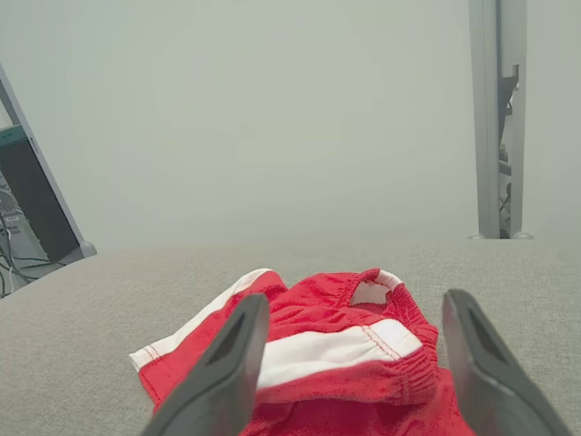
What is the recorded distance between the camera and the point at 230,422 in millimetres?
80

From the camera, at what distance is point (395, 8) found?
25.07 inches

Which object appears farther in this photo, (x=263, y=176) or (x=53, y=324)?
(x=263, y=176)

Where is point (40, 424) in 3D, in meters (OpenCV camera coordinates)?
(-0.172, 0.143, 0.307)

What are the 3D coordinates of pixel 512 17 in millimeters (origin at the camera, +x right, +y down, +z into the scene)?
(298, -271, 578)

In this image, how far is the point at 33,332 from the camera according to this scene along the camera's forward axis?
0.445m

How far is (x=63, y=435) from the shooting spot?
0.958 ft

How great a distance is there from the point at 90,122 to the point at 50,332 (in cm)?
64.9

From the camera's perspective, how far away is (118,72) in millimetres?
897

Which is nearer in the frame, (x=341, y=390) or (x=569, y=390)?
(x=341, y=390)

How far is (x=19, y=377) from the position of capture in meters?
0.373

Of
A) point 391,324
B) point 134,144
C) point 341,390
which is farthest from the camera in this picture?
point 134,144

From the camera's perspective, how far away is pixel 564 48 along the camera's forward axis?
55.9 centimetres

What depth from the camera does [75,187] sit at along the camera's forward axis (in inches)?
42.75

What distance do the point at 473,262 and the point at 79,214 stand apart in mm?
1001

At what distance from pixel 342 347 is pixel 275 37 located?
2.152 feet

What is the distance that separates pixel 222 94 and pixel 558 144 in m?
0.560

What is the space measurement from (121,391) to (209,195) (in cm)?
62.5

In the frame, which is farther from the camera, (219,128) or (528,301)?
(219,128)

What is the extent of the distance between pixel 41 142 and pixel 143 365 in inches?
35.67

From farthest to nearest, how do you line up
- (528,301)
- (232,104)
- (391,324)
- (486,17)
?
(232,104), (486,17), (528,301), (391,324)

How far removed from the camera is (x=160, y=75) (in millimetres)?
857

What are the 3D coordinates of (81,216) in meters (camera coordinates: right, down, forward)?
(-0.497, 0.000, 1.122)
